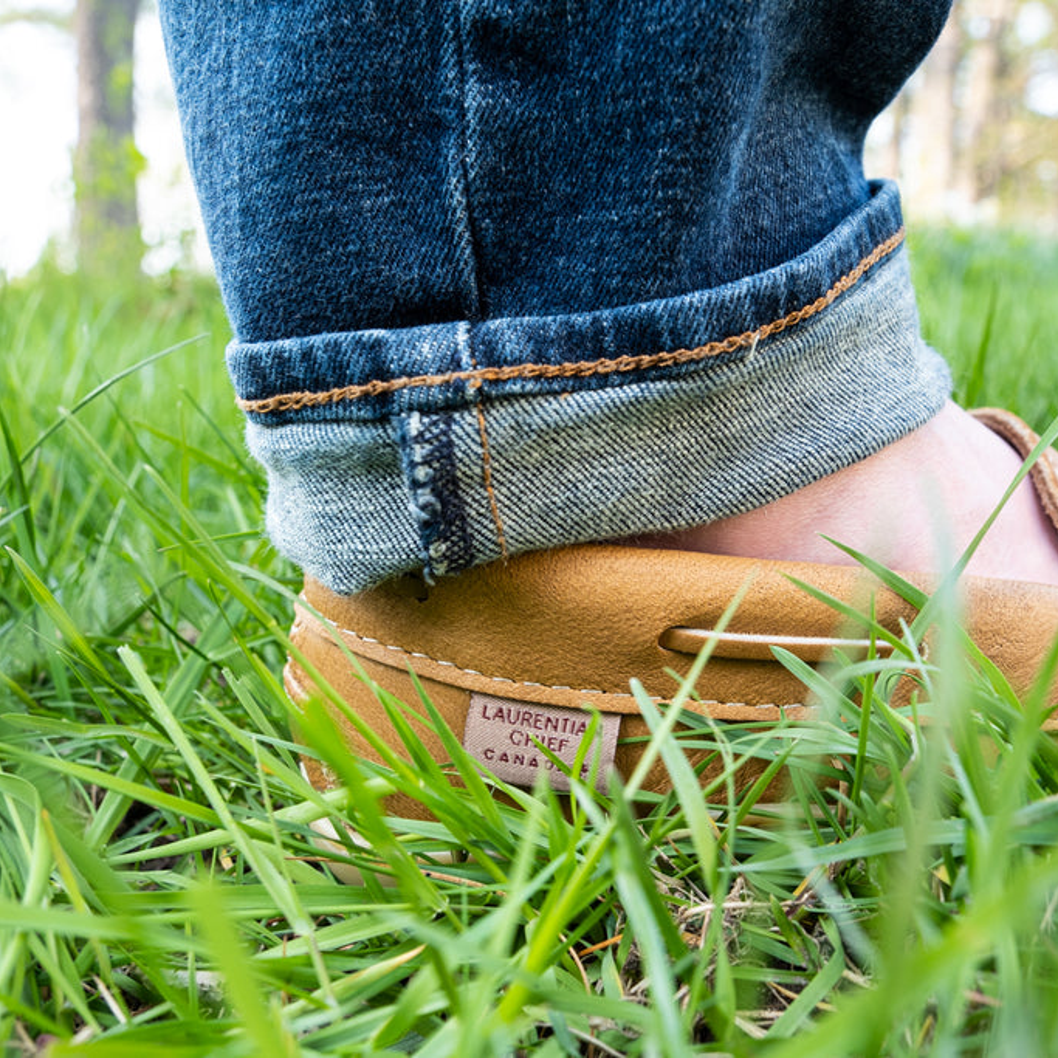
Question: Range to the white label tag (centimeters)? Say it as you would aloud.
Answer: twenty-eight centimetres

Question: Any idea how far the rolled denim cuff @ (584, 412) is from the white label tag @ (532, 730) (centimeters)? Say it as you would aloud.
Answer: eight centimetres

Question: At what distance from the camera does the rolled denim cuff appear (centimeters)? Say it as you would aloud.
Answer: twenty-six centimetres

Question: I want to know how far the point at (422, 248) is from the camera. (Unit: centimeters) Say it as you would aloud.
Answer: twenty-five centimetres

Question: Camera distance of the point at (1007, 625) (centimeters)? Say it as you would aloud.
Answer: twenty-eight centimetres

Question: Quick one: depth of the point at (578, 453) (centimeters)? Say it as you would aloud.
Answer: twenty-six centimetres

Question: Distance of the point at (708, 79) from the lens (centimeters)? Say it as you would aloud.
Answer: twenty-four centimetres

